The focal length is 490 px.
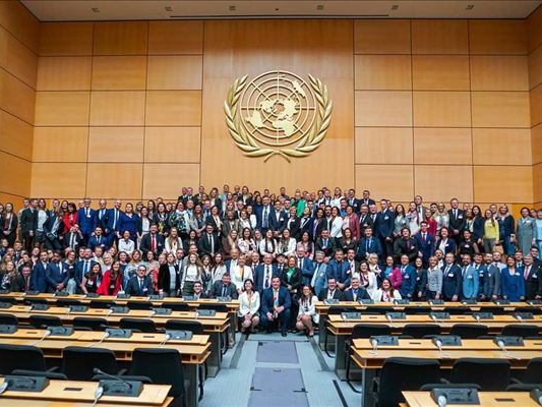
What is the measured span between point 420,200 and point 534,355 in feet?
24.3

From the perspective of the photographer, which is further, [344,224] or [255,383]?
[344,224]

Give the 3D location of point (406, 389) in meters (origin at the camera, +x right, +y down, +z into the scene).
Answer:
(0.98, 1.34, 3.56)

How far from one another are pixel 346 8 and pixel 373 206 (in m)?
6.30

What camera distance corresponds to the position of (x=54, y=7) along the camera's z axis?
13.5 meters

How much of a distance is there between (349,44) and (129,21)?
21.3ft

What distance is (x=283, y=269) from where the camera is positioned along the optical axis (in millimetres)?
8777

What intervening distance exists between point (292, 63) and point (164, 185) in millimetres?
5063

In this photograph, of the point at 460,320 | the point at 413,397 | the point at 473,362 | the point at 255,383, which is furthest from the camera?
the point at 460,320

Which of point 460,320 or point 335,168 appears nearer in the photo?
point 460,320

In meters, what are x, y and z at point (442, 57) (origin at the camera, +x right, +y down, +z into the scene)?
(4.93, -4.19, 14.13)

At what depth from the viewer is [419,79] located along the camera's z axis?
1404cm

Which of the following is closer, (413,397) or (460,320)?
(413,397)

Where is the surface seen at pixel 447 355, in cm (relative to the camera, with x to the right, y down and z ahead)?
(148, 127, 412)

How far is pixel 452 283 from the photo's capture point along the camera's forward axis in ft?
29.4

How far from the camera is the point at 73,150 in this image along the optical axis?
13.9 meters

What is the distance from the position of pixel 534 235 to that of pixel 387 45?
668cm

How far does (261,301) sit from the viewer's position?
8.30 metres

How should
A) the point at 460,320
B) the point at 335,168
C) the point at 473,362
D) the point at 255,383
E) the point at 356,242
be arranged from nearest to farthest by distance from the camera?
1. the point at 473,362
2. the point at 255,383
3. the point at 460,320
4. the point at 356,242
5. the point at 335,168

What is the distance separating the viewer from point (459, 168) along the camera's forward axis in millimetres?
13780

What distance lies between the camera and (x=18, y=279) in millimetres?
8914

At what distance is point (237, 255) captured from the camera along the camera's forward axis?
29.7ft

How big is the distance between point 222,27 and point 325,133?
4361mm
